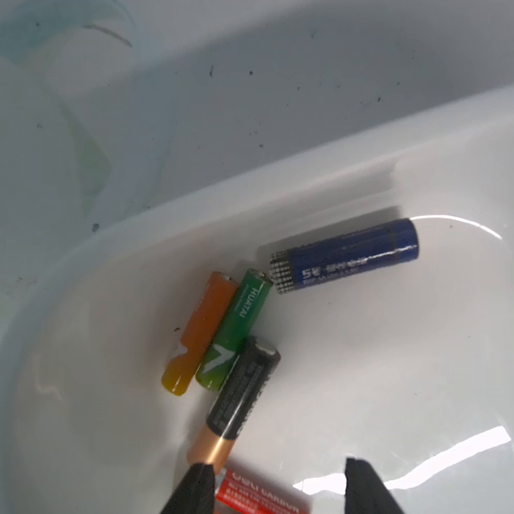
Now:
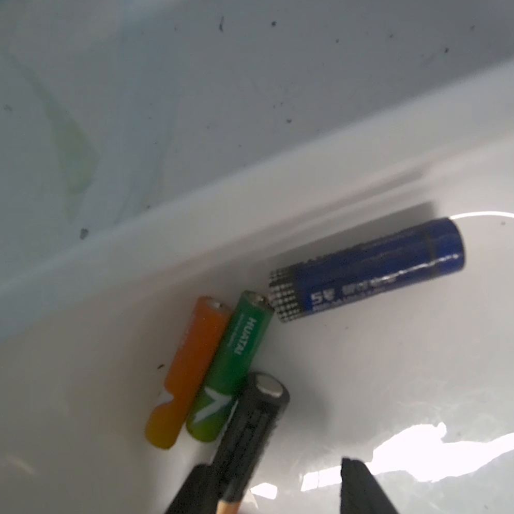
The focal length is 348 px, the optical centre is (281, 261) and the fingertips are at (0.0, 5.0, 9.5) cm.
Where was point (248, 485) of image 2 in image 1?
[242, 426]
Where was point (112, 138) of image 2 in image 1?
[124, 153]
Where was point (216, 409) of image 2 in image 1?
[222, 362]
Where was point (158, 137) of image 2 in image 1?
[163, 153]
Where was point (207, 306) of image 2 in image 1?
[219, 278]
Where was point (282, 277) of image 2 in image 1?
[280, 257]
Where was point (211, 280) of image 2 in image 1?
[220, 259]
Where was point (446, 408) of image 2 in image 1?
[405, 372]
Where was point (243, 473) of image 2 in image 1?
[238, 415]
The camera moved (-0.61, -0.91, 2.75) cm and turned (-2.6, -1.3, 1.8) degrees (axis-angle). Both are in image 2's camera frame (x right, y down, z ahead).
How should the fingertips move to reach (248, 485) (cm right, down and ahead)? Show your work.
Match in image 1: (242, 426)
Lens distortion: small
With the camera's turn undone = (242, 426) rotated by (2.6, 1.3, -1.8) degrees = (256, 408)
Disparity in y = 408 - 485 = -77 px
Pixels from centre = 408 - 261 = 147 px
Depth = (focal length * move down - pixels from centre * move ahead) / disparity = (348 * (-0.91) - 147 * 2.75) / (-77) = (-316.68 - 404.25) / (-77) = -720.93 / (-77) = 9.4 cm
Right of the camera ~ -0.9 cm
Down from the camera ~ 5.6 cm
From the fingertips = (right, down, depth) - fingertips = (-0.9, 5.6, 9.4) - (0.0, 5.0, 9.5) = (-0.9, 0.6, -0.1) cm
Would closing now pinch that exact spot? yes
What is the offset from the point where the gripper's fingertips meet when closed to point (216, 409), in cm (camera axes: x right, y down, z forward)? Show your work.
Match in image 1: (222, 362)
Lens distortion: small
With the camera's turn undone = (222, 362) rotated by (2.6, 1.3, -1.8) degrees = (234, 346)
Disparity in y = 346 - 409 = -63 px
Pixels from centre = 346 - 261 = 85 px
Depth = (focal length * move down - pixels from centre * move ahead) / disparity = (348 * (-0.91) - 85 * 2.75) / (-63) = (-316.68 - 233.75) / (-63) = -550.43 / (-63) = 8.7 cm
Right of the camera ~ -1.6 cm
Down from the camera ~ 3.5 cm
From the fingertips = (right, down, depth) - fingertips = (-1.6, 3.5, 8.7) - (0.0, 5.0, 9.5) = (-1.6, -1.5, -0.8) cm
Would closing now pinch that exact spot? maybe
